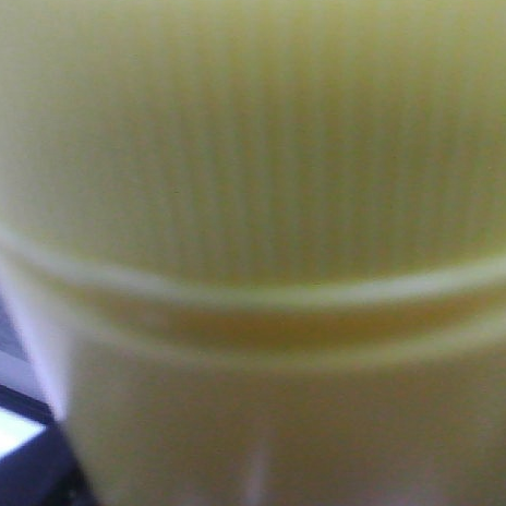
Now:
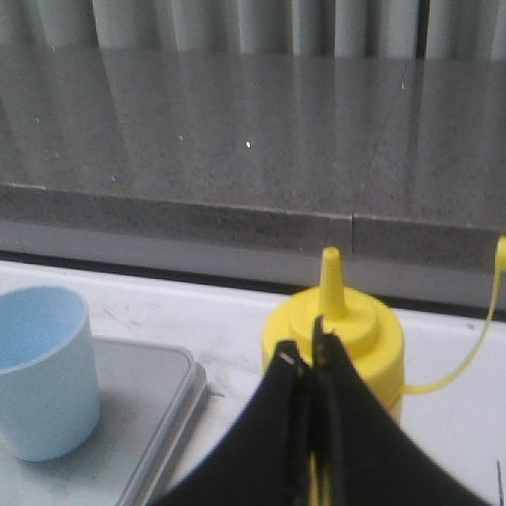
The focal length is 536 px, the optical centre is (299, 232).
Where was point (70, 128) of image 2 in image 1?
out of view
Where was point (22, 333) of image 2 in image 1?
out of view
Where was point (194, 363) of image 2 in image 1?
out of view
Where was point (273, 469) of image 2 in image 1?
on the gripper
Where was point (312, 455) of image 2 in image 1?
on the gripper
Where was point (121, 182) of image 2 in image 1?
out of view
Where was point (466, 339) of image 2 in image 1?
out of view
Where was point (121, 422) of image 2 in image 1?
out of view
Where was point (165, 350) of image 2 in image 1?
out of view
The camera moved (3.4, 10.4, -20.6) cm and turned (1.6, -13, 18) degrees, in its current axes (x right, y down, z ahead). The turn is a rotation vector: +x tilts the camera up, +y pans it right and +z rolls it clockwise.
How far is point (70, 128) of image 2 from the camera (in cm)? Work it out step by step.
In image 1: out of view, so can't triangulate
Depth ≈ 68.0 cm
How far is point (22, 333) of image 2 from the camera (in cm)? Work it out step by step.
In image 1: out of view, so can't triangulate
Depth ≈ 32.7 cm
